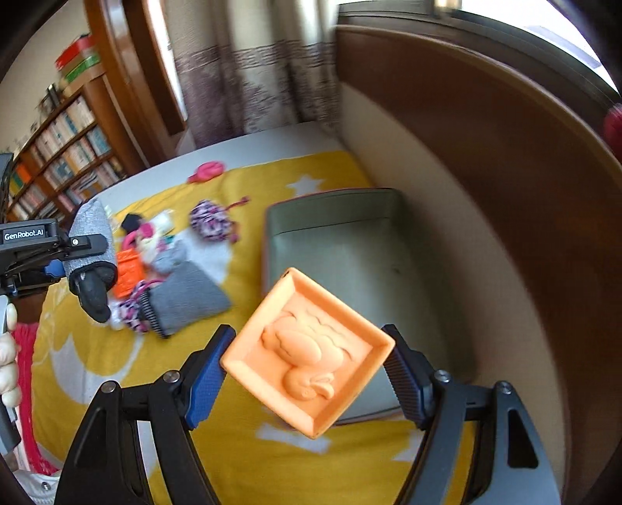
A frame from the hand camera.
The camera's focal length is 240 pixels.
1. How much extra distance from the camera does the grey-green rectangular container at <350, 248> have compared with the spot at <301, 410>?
221 mm
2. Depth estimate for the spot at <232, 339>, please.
100 mm
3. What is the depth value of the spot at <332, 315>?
92 mm
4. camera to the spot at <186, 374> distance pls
71 mm
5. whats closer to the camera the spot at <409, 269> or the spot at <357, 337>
the spot at <357, 337>
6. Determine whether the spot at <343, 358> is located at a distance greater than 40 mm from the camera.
yes
